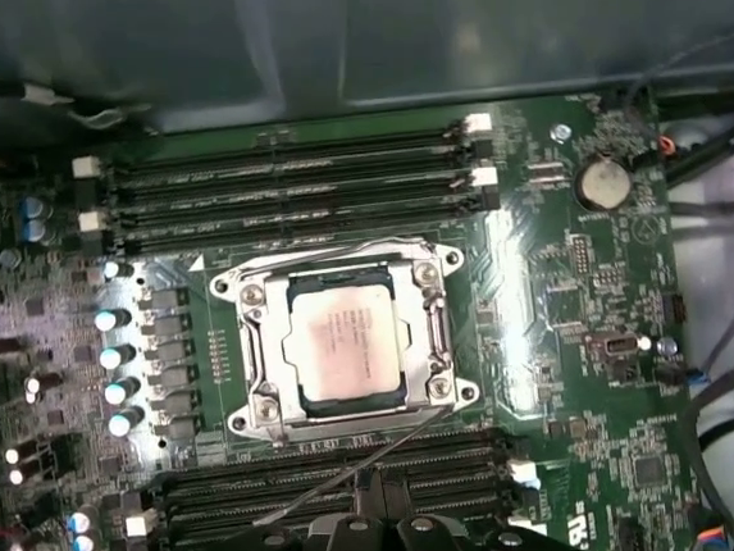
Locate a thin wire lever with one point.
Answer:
[352,469]

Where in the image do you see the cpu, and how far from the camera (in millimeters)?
(346,345), 201 millimeters

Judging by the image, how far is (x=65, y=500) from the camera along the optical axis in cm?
19.9

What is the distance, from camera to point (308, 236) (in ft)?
0.676

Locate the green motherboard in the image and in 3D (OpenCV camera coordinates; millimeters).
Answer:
[584,308], at (93, 14, 218)

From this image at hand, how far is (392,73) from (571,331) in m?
0.128

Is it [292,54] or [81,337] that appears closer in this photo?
[292,54]

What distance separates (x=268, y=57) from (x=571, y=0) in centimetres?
8.9

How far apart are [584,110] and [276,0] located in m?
0.148

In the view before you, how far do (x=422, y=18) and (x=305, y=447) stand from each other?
0.161 m

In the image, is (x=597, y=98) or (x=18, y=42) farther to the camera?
(x=597, y=98)

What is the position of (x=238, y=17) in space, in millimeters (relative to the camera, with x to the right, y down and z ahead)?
(-33, -67, 132)

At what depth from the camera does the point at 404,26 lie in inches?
5.80

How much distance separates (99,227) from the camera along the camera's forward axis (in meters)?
0.184

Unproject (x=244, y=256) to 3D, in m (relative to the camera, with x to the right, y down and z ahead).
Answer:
(-0.050, -0.008, 0.206)

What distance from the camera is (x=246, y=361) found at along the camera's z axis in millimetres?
202

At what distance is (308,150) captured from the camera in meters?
0.206

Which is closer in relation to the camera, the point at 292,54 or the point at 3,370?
the point at 292,54

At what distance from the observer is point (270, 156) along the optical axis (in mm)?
205

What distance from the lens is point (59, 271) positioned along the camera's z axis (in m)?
0.200
